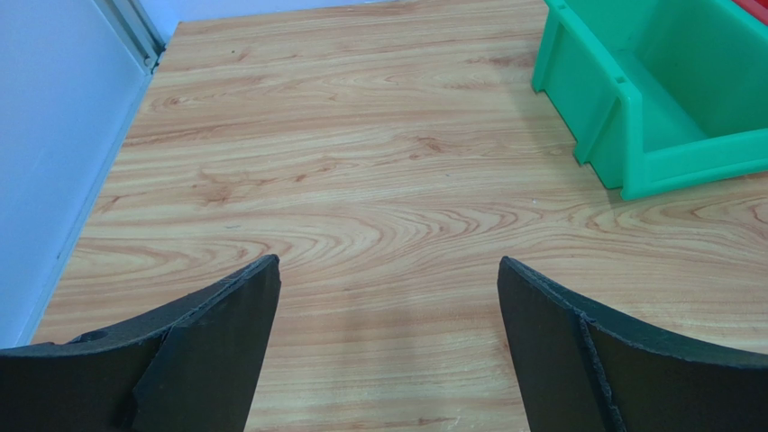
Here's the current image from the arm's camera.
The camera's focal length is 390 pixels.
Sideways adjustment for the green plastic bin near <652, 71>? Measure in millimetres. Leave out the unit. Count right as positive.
+240

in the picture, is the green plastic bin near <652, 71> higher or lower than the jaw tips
higher

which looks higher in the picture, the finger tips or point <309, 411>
the finger tips

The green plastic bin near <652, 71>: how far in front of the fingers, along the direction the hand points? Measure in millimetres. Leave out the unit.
252

